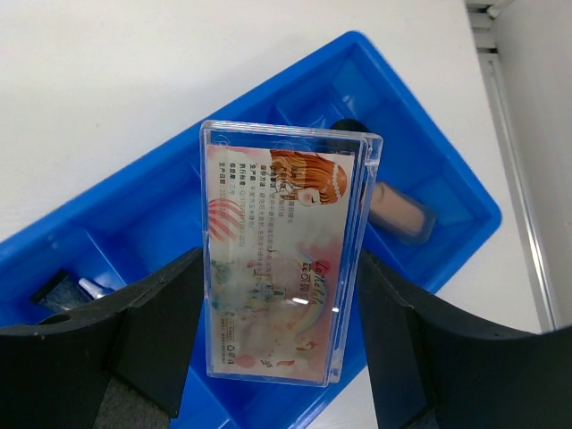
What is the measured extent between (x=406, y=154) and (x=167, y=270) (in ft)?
0.854

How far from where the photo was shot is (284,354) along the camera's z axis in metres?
0.154

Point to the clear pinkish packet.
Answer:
(281, 250)

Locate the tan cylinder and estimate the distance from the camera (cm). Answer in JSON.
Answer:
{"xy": [397, 207], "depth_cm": 31.9}

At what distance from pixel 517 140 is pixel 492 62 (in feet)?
0.357

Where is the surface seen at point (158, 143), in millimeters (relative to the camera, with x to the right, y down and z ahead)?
(-120, -61, 311)

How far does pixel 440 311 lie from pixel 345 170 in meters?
0.061

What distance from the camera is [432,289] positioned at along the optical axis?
257 millimetres

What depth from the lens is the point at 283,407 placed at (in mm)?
231

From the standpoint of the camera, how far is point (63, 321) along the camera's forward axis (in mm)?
73

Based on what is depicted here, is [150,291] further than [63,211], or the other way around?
[63,211]

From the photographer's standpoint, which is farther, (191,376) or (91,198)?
(191,376)

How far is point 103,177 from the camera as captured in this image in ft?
0.965

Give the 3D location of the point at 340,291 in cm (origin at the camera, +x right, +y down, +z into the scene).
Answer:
(1.9, 3.3, 14.3)

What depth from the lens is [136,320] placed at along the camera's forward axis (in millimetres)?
82

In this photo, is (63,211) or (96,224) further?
(96,224)

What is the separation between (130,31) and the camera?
0.324 metres

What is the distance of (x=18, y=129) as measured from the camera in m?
0.285

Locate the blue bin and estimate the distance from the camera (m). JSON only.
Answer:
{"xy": [133, 206], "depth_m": 0.259}

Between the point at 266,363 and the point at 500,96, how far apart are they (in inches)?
17.86
